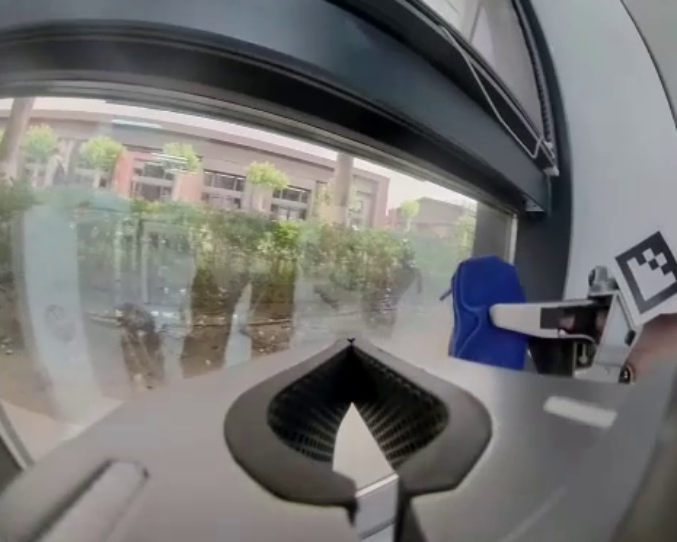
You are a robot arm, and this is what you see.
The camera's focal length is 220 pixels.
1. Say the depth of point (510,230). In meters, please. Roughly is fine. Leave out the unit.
0.40
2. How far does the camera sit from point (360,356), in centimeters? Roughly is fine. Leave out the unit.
10
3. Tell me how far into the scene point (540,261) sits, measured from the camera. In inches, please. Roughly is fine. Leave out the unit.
14
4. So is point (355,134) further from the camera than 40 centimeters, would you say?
no
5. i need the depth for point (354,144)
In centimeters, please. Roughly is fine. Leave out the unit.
20
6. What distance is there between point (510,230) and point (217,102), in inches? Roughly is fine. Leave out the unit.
22
